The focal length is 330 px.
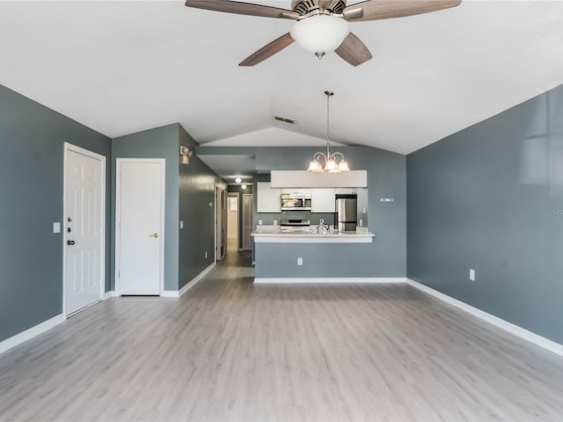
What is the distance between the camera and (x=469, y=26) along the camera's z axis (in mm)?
2292

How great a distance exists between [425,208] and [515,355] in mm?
2682

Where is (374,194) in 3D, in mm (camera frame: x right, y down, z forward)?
(1660, -294, 5903)

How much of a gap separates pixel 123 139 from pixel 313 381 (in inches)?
166

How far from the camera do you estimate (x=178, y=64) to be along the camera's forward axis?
3.09 meters

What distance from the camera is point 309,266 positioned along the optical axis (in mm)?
5835

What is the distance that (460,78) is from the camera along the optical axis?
300 centimetres

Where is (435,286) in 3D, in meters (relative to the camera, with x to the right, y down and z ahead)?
(2.25, 1.11, 4.84)

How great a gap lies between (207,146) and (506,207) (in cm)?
469

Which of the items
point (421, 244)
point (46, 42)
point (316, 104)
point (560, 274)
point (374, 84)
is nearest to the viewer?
point (46, 42)

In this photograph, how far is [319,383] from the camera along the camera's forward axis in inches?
91.1

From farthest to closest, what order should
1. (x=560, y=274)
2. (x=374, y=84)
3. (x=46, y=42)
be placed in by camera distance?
(x=374, y=84) → (x=560, y=274) → (x=46, y=42)

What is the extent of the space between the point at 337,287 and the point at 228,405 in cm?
360

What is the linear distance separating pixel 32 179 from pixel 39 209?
1.01ft

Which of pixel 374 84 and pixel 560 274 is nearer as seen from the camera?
pixel 560 274

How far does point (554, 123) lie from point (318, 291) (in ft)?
11.5

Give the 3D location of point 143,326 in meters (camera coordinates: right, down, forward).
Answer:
(-1.50, 1.25, 3.47)

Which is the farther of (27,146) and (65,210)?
(65,210)

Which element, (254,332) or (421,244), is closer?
(254,332)

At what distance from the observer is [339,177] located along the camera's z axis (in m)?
5.96

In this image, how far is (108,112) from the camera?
3.88 meters

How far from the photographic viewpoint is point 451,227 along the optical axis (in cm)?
444

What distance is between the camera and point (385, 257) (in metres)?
5.88
